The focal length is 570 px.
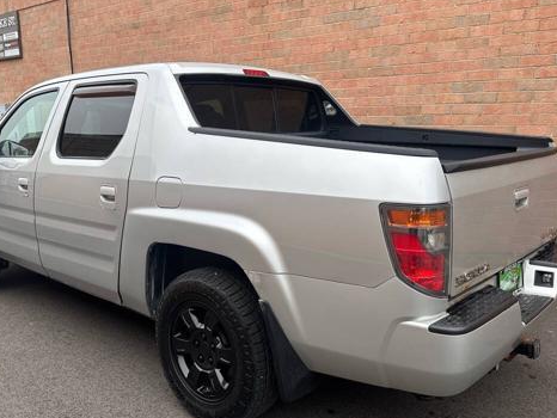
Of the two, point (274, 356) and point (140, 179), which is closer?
point (274, 356)

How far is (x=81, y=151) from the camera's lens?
3.66 m

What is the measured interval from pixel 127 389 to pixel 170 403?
12.4 inches

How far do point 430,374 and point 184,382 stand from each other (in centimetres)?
140

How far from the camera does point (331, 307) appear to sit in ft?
7.89

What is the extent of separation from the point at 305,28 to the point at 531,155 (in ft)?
16.4

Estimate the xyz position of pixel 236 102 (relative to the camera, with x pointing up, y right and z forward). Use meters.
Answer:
(0.68, -0.27, 3.59)

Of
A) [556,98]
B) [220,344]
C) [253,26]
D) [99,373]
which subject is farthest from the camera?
[253,26]

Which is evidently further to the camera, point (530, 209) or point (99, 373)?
point (99, 373)

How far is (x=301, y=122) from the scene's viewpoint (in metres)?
4.13

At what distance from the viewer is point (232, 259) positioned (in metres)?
2.71

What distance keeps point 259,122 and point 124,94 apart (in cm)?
87

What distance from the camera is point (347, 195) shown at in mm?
2276

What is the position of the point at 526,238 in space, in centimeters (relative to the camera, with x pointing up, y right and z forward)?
(-15, 124, 286)

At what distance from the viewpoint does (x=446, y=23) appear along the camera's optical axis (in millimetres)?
5980

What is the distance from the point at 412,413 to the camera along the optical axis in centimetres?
312

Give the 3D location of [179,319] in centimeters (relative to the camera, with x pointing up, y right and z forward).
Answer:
(-59, -52, 300)

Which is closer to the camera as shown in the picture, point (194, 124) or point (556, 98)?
point (194, 124)

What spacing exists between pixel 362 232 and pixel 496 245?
28.5 inches

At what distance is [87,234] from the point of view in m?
3.54

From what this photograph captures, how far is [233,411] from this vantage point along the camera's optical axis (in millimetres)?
2789

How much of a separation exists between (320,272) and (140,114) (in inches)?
59.9

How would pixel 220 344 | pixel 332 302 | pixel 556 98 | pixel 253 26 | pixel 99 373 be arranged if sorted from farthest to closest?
pixel 253 26
pixel 556 98
pixel 99 373
pixel 220 344
pixel 332 302
